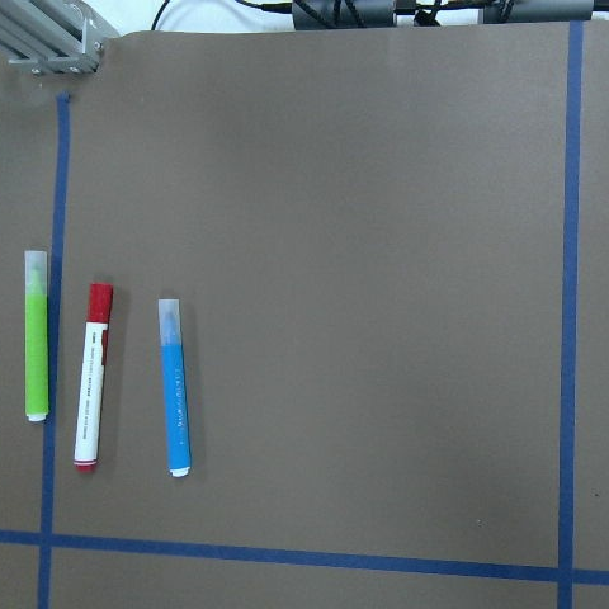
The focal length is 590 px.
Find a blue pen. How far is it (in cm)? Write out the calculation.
Location: (168, 307)
Edge pixels: (169, 299), (180, 476)
Size in pixels = √((180 - 169)² + (476 - 299)²) = 177 px
True size ≈ 13.3 cm
Distance = focal length · true size / size in pixels = 590 · 13.3 / 177 = 44.3 cm
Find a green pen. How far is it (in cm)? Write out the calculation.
Location: (36, 259)
Edge pixels: (36, 251), (37, 420)
Size in pixels = √((37 - 36)² + (420 - 251)²) = 169 px
True size ≈ 13.2 cm
Distance = focal length · true size / size in pixels = 590 · 13.2 / 169 = 46.1 cm
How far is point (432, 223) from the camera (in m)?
0.437
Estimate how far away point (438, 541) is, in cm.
42.3
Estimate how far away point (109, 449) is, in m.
0.455
